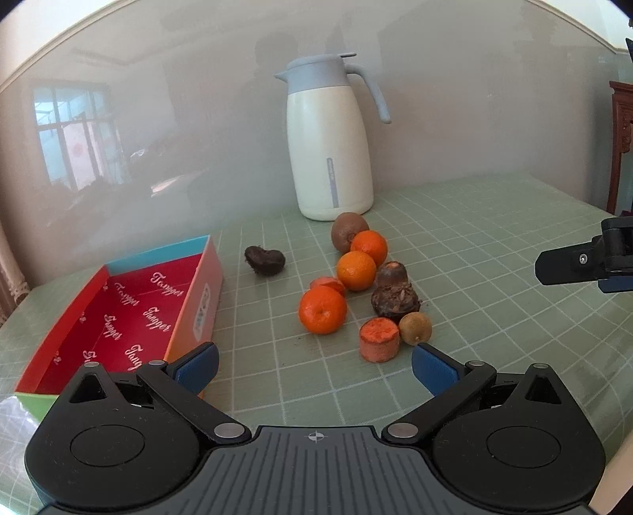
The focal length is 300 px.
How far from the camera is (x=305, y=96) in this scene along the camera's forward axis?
37.3 centimetres

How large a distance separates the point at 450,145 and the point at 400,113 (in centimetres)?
13.3

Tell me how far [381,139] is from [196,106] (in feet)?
1.153

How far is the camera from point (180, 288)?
0.348 m

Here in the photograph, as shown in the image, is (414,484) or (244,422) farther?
(244,422)

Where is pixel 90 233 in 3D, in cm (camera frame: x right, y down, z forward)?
(-48.3, -8.6, 49.5)

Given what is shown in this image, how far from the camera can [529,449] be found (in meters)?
0.044

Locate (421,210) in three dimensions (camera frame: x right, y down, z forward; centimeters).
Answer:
(16.6, -9.9, 44.0)

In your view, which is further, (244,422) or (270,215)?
(270,215)

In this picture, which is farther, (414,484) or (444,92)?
(444,92)

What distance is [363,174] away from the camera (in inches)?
17.22

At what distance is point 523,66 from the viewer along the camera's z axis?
1.514ft

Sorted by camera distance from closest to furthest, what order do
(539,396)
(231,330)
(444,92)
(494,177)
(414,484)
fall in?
(414,484) < (539,396) < (231,330) < (444,92) < (494,177)

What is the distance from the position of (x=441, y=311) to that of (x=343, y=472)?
0.721ft

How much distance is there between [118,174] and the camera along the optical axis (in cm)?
45.9

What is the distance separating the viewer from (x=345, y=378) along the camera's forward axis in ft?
0.657

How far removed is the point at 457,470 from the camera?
0.145 ft

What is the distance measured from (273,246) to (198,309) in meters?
0.193

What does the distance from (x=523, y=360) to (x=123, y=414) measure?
0.773ft

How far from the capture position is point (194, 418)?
0.063 metres

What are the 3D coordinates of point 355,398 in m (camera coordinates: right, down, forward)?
(0.026, 0.083, 0.184)

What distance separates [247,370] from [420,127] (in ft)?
1.778

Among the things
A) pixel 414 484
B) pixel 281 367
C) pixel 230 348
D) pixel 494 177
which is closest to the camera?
pixel 414 484
